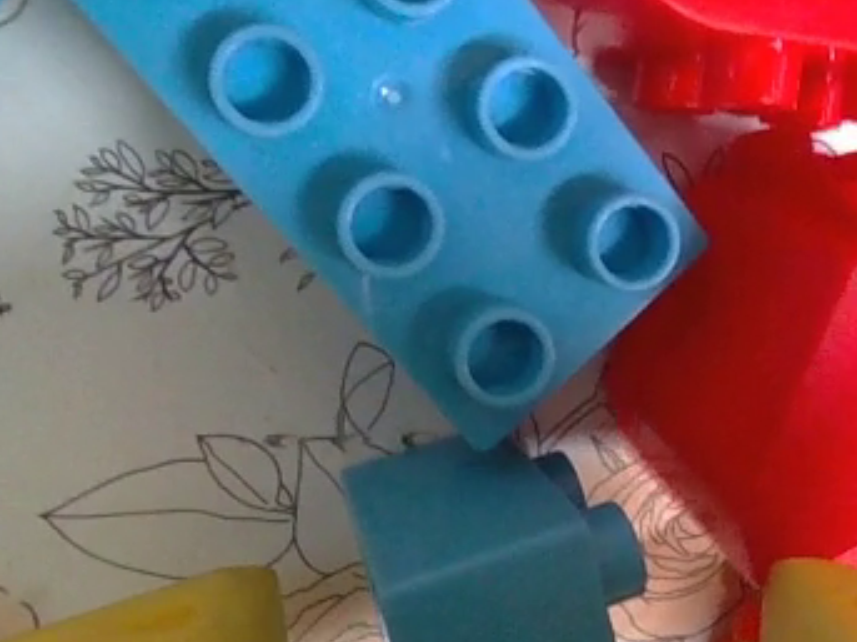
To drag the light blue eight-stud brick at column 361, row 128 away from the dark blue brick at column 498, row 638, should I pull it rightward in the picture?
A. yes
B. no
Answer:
B.
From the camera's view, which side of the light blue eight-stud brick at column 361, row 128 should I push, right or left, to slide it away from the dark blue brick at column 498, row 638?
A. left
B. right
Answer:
B.
